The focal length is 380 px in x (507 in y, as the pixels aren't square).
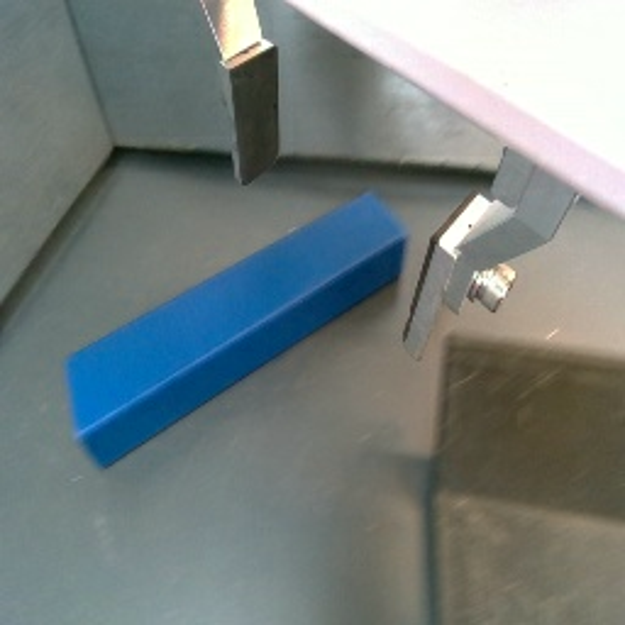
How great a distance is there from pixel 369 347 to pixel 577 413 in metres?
0.078

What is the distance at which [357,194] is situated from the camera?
0.760ft

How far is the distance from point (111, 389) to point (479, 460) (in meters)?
0.133

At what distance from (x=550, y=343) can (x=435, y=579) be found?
0.323 feet

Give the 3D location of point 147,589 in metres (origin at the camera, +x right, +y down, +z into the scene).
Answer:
(-0.052, 0.068, 0.125)

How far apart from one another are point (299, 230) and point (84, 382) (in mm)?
102

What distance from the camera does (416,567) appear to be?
12.5 centimetres

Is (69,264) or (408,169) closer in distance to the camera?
(69,264)

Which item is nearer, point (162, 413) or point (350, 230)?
point (162, 413)

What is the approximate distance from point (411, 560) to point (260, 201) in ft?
0.548

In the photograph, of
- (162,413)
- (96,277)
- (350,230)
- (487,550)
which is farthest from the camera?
(96,277)

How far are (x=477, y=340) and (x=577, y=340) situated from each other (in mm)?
77

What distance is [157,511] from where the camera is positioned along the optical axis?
13.8cm

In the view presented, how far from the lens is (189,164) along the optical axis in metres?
0.256

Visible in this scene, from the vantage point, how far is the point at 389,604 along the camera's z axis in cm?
12.0

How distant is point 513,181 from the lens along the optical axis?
0.309 feet

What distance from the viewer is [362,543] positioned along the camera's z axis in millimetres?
130

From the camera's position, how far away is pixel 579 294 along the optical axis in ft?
0.601

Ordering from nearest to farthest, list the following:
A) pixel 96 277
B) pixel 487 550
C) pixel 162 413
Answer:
pixel 487 550, pixel 162 413, pixel 96 277

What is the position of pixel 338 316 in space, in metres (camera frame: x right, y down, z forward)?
(0.016, 0.000, 0.182)

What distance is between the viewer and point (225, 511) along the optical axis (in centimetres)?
13.7

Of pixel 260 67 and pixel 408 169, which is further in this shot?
pixel 408 169

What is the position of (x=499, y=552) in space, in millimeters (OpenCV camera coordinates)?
(62, 57, 120)
